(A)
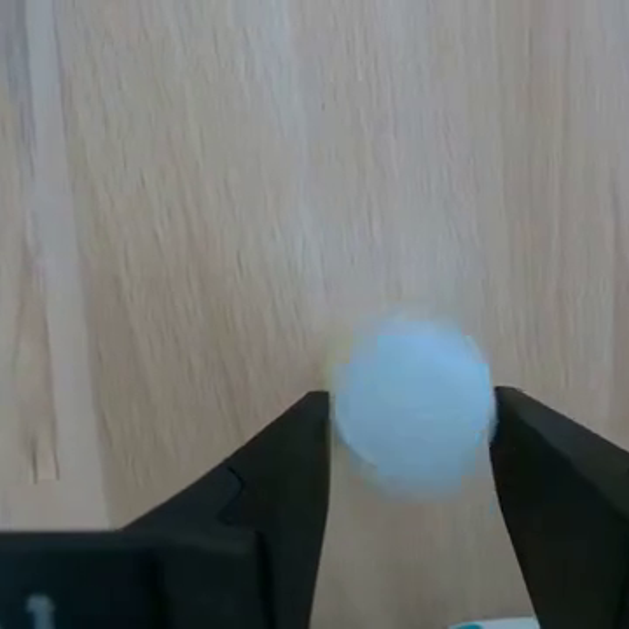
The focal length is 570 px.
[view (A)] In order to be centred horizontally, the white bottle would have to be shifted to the left.
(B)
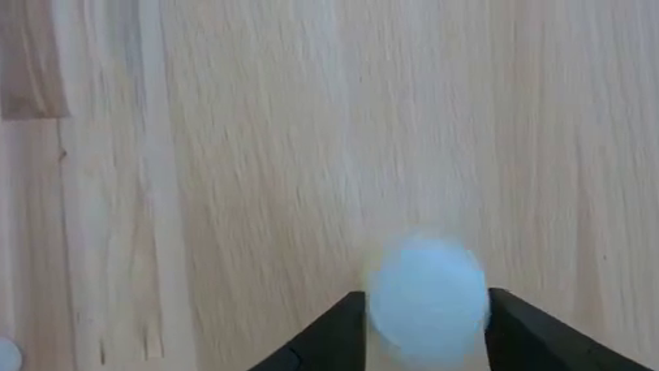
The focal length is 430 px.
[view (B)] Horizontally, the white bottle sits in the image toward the right.
